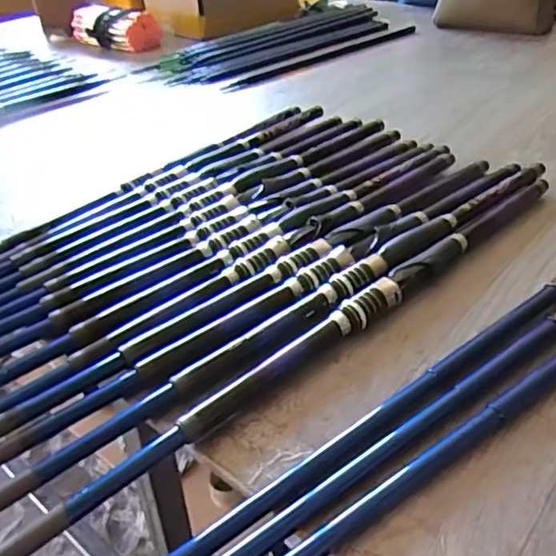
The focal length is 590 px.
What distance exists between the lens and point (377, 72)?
3.797 ft

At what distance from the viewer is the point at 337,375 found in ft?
1.588

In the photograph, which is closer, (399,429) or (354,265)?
(399,429)

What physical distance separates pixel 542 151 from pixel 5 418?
0.724 metres

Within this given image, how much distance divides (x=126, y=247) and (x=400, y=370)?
1.056 ft

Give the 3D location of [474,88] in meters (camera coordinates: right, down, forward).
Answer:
(0.358, -0.346, 1.059)

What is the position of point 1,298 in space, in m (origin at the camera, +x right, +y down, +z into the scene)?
(-0.265, 0.019, 0.581)

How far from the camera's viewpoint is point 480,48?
4.256ft

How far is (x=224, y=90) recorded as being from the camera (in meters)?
1.154

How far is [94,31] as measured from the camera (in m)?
1.447

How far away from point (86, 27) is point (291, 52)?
518 millimetres

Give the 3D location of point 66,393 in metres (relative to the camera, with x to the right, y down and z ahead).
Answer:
(-0.162, 0.088, 0.465)

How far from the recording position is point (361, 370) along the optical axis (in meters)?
0.486

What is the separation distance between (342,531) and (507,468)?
0.390 feet

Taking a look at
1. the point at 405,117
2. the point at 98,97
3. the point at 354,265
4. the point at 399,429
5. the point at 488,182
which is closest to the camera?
the point at 399,429

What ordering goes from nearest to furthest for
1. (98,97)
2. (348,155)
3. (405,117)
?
1. (348,155)
2. (405,117)
3. (98,97)

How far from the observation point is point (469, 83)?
3.554ft

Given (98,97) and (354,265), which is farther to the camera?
(98,97)

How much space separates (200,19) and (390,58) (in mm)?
516

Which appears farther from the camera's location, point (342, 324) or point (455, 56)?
point (455, 56)

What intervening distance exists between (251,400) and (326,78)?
83.0cm

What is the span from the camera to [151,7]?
62.43 inches

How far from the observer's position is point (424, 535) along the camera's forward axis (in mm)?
367
